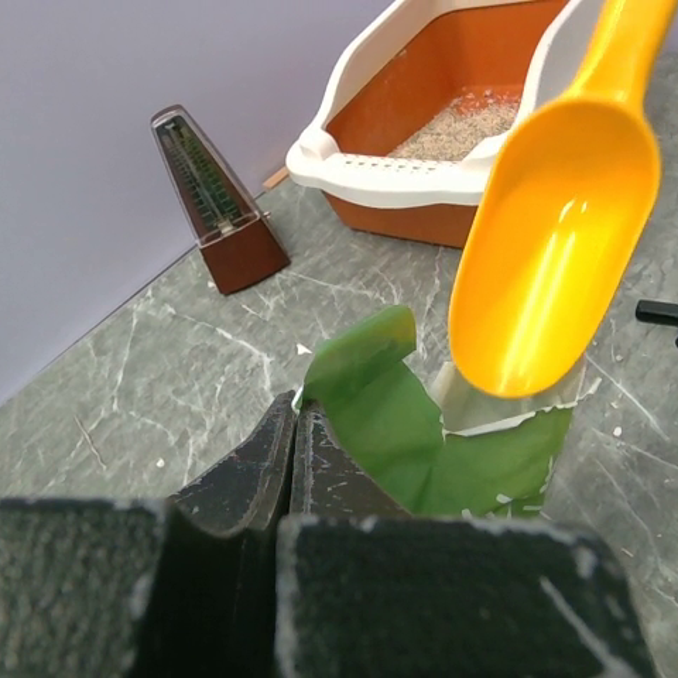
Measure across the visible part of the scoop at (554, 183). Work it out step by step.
Actual span ~ 5.9 cm
Opposite edges: (496, 158), (645, 224)
Span in the image = sqrt((645 - 496)**2 + (224 - 158)**2) = 163 px
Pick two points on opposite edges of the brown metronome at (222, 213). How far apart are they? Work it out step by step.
Actual span ~ 20.9 cm
Opposite edges: (170, 108), (257, 282)
Span in the image = sqrt((257 - 170)**2 + (282 - 108)**2) = 195 px
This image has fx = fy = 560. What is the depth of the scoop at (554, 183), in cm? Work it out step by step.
Depth = focal length * actual span / span in the image = 560 * 5.9 / 163 = 20.3 cm
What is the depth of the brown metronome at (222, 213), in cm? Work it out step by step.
Depth = focal length * actual span / span in the image = 560 * 20.9 / 195 = 60.0 cm
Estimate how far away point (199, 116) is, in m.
0.728
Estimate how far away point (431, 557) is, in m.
0.032
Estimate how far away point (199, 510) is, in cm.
7.5
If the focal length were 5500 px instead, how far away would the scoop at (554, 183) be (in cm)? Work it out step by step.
Depth = focal length * actual span / span in the image = 5500 * 5.9 / 163 = 199.1 cm
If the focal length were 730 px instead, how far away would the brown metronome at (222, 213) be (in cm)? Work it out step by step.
Depth = focal length * actual span / span in the image = 730 * 20.9 / 195 = 78.2 cm
